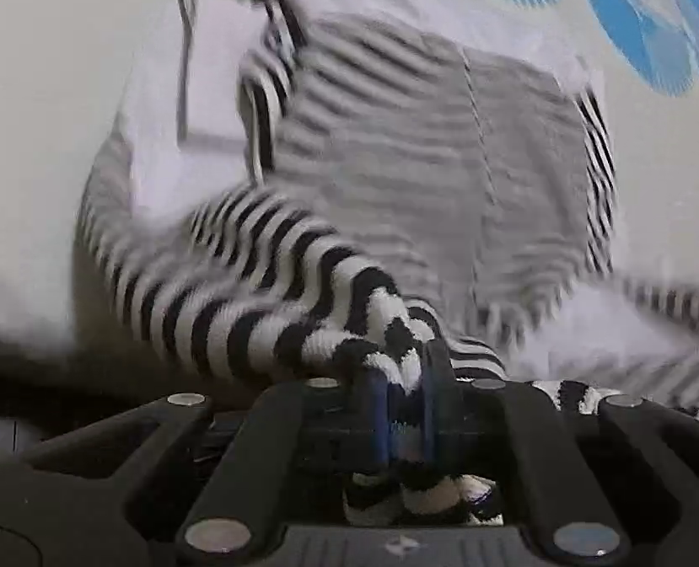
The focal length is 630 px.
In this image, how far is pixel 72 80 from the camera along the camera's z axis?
1.078 feet

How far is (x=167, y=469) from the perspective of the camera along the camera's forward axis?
8.0 cm

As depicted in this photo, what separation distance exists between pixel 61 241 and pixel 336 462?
264mm

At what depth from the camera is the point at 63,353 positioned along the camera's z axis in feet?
0.98

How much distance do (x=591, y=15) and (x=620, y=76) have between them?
85 mm

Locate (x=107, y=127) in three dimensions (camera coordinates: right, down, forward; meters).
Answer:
(-0.141, -0.086, 0.335)

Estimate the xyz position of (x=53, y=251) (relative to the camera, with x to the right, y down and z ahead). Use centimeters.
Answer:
(-15.8, -1.3, 30.7)

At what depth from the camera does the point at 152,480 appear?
0.249 feet

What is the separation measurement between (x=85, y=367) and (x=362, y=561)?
0.28 metres

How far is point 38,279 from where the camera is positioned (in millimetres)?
299

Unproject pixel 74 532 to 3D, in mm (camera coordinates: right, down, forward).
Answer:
(-31, 29, 62)

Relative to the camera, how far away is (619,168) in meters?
0.62

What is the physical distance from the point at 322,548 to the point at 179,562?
0.052 ft

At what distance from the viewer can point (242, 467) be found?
7.9 centimetres

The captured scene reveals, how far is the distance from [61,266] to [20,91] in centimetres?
10.4

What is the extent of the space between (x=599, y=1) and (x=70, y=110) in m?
0.66

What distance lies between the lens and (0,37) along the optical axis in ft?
1.00

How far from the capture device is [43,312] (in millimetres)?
298
